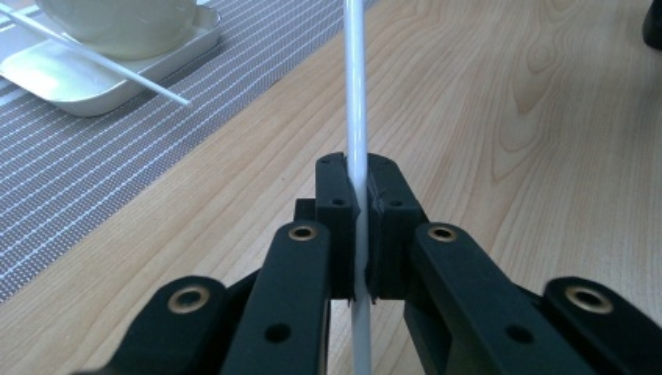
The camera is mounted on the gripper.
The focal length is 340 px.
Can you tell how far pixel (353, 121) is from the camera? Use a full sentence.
Looking through the camera, pixel (353, 121) is about 9.4 cm away.
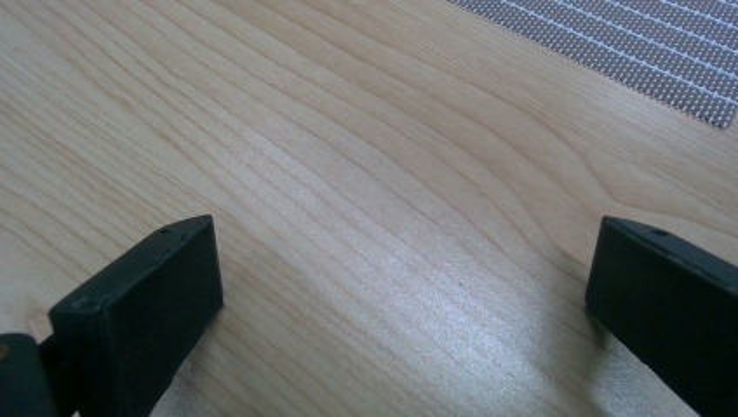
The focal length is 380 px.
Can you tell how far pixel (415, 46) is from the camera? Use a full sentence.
Looking through the camera, pixel (415, 46) is about 13.7 cm away.
